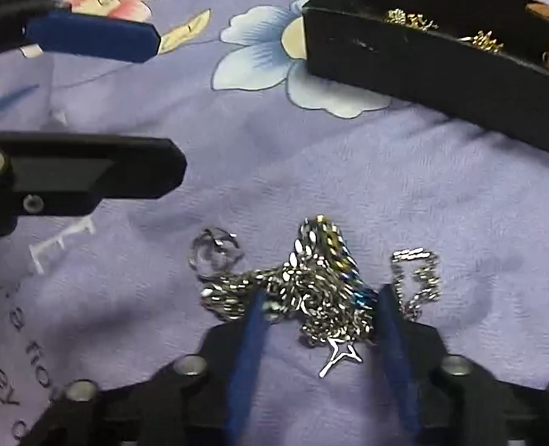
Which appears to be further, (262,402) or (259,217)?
(259,217)

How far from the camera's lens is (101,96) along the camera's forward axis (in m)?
0.198

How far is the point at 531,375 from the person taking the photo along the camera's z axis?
0.315ft

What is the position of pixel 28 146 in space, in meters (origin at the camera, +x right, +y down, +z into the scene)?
(-0.055, -0.015, 0.068)

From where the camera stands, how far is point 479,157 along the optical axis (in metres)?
0.150

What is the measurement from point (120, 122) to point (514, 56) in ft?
0.799

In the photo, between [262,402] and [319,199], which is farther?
[319,199]

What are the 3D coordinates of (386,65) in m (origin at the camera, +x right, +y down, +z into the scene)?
(0.053, -0.076, 0.162)

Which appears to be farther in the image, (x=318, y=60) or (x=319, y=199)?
(x=318, y=60)

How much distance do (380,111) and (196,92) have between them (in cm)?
9.8

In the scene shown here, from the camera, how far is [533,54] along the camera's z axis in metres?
0.181

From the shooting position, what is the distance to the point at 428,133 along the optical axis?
15.9 cm

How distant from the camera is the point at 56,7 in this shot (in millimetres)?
116

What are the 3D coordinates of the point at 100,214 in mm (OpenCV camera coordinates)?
(-79, -3, 156)

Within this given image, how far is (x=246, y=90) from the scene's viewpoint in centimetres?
18.8

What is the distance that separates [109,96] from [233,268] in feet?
0.449

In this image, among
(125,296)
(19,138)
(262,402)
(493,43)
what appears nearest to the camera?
(19,138)

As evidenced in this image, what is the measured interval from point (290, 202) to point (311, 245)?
0.021 m

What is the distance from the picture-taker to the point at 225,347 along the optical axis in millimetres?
88

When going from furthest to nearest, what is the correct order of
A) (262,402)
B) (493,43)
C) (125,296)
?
(493,43) → (125,296) → (262,402)

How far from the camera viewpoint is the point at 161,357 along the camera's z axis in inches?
4.81

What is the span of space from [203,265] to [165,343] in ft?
0.107

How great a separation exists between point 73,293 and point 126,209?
44mm
